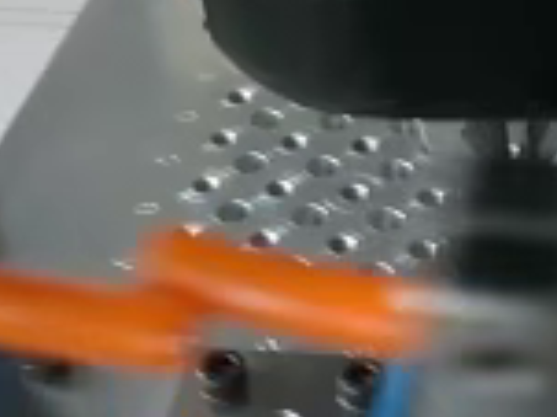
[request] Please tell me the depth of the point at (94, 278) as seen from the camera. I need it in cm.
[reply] It's 28.4 cm away.
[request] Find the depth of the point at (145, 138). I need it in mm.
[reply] Looks like 325 mm.
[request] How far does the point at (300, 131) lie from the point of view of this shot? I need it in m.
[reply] The depth is 0.320 m.
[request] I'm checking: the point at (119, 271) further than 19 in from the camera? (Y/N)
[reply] N
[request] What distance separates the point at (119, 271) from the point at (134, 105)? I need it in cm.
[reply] Around 6.9 cm.
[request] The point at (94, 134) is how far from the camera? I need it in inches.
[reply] Estimated at 12.9 in.
